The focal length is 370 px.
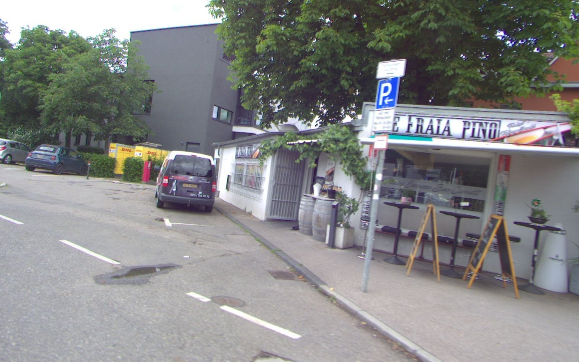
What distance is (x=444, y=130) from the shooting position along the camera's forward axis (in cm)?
794

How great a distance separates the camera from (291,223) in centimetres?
1096

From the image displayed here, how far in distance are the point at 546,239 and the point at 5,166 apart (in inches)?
964

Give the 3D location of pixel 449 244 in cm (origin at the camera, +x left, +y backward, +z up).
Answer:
(-329, -763, -125)

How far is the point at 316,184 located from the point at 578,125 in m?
5.84

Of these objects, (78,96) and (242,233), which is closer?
(242,233)

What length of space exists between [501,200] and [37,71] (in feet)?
93.3

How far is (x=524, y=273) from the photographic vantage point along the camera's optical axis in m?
7.42

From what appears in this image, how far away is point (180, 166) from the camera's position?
38.1 ft

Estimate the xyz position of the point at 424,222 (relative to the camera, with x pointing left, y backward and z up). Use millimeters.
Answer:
(-2516, -6892, -749)

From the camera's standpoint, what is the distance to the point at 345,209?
345 inches

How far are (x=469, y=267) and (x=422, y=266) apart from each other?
45.0 inches

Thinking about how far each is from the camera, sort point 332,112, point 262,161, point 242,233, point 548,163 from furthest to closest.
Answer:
point 332,112 > point 262,161 > point 242,233 > point 548,163

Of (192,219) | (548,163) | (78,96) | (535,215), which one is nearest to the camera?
(535,215)

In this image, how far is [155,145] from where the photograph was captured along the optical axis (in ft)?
83.1

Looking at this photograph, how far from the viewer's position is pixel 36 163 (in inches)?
738

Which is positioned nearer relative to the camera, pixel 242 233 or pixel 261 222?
pixel 242 233

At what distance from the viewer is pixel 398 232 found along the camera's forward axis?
7.98 metres

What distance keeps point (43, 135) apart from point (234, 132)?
14113 millimetres

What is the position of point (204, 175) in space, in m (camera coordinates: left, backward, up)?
(2.76, -11.89, 0.16)

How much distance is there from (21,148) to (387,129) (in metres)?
25.6

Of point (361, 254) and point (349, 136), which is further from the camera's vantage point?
point (349, 136)

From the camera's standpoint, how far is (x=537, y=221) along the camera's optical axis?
652 centimetres
